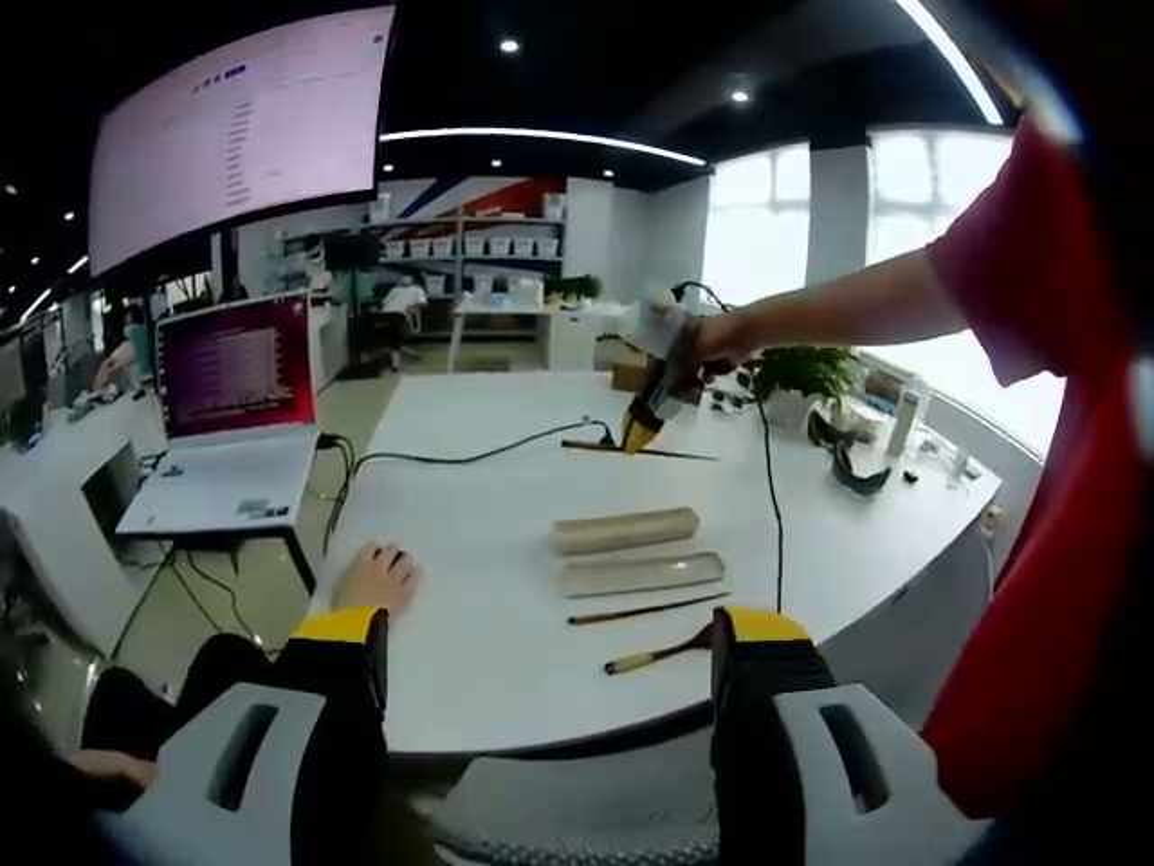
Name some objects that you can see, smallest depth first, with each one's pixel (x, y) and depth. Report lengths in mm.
wooden spoon: [702, 639]; 391 mm
beige rectangular case: [653, 527]; 571 mm
green potted plant: [788, 381]; 992 mm
green potted plant: [574, 289]; 3525 mm
white storage bin: [554, 204]; 5123 mm
white storage bin: [435, 284]; 5170 mm

